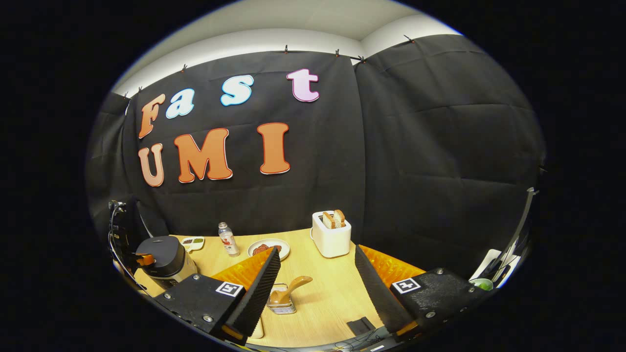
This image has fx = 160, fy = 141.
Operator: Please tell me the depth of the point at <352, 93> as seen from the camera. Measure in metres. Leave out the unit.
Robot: 0.876
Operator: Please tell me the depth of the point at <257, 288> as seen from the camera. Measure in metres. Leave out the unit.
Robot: 0.075
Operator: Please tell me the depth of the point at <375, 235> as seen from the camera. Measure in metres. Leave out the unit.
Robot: 0.912
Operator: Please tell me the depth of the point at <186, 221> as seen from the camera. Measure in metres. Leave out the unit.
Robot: 0.738
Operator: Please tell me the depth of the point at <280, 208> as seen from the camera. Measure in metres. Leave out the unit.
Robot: 0.900
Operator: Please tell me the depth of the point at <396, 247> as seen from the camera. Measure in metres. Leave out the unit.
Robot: 0.755
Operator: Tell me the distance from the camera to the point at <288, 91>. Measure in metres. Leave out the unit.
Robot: 0.777
